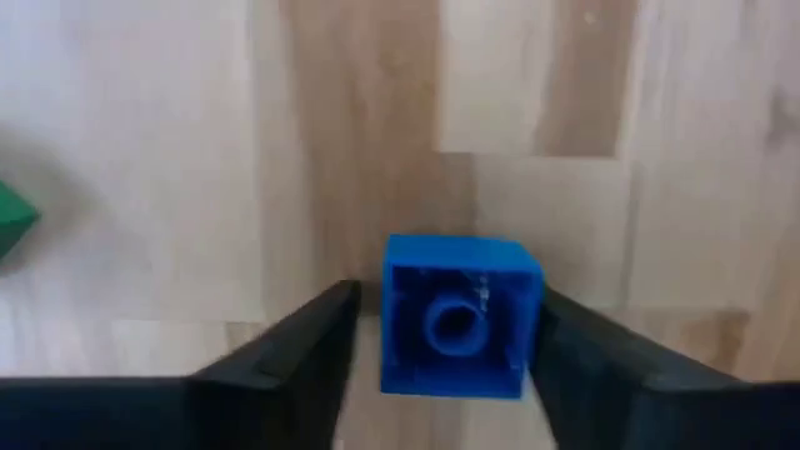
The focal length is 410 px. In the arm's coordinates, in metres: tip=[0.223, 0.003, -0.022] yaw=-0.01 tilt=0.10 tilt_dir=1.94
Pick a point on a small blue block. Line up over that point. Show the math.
Small blue block: at (463, 281)
Spot straight below the gripper: (440, 299)
Offset right in the image ≈ 0.004 m
Offset up in the image ≈ 0.014 m
Image right, in the arm's axes = (cos(yaw), sin(yaw)) = (cos(-0.01), sin(-0.01)) = (1.000, -0.010)
Image up, in the arm's axes = (-sin(yaw), cos(yaw)) = (0.010, 1.000)
Move = offset right × image right + offset up × image up = 0.004 × (1.000, -0.010) + 0.014 × (0.010, 1.000) = (0.004, 0.014) m
Target = tip + move = (0.223, 0.003) + (0.004, 0.014) = (0.227, 0.017) m
Distance to move = √(0.004² + 0.014²) = 0.015 m
Lined up already (within 0.02 m)? 0.015 < 0.02, so yes
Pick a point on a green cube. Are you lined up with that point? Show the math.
Green cube: at (26, 213)
Spot straight below the gripper: (440, 299)
Offset right in the image ≈ -0.100 m
Offset up in the image ≈ 0.027 m
Image right, in the arm's axes = (cos(yaw), sin(yaw)) = (cos(-0.01), sin(-0.01)) = (1.000, -0.010)
Image up, in the arm's axes = (-sin(yaw), cos(yaw)) = (0.010, 1.000)
Move = offset right × image right + offset up × image up = -0.100 × (1.000, -0.010) + 0.027 × (0.010, 1.000) = (-0.100, 0.028) m
Target = tip + move = (0.223, 0.003) + (-0.100, 0.028) = (0.123, 0.031) m
Distance to move = √((-0.100)² + 0.028²) = 0.104 m
Lined up (within 0.02 m)? 0.104 ≥ 0.02, so no
